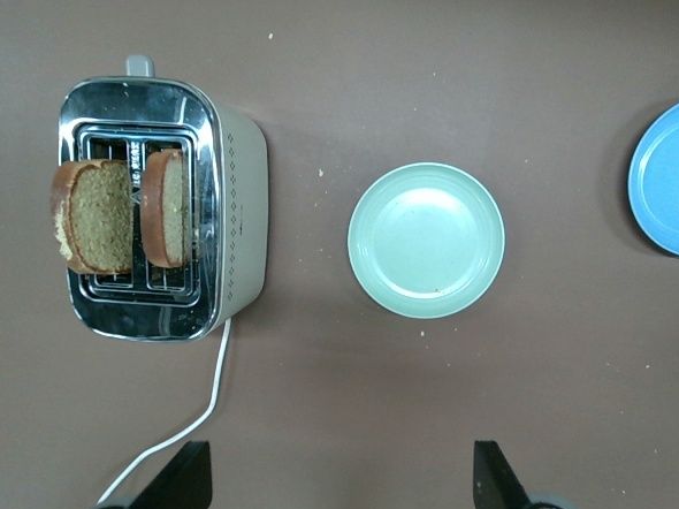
### Of the two sideways gaps around the toaster, is the gap to the left border the larger one?
A) yes B) no
B

### As the wrist camera sees it, which direction, left or right, takes the gripper away from contact with the toaster?
A) right B) left
A

